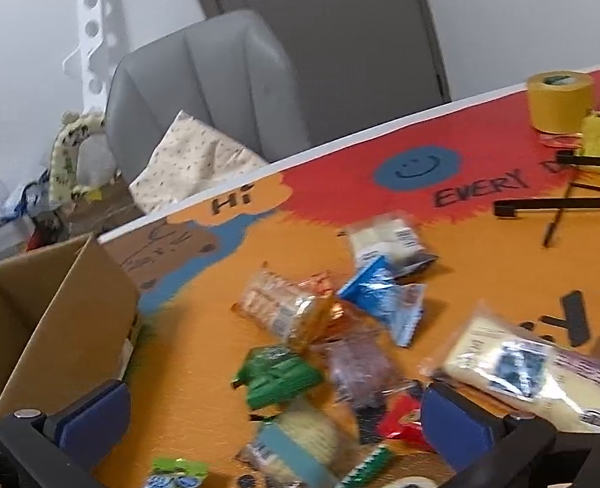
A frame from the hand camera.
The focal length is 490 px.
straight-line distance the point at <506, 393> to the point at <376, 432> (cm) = 8.0
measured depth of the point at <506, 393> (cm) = 24.2
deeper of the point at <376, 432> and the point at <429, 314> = point at <429, 314>
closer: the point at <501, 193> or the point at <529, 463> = point at <529, 463>
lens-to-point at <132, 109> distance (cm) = 107.5
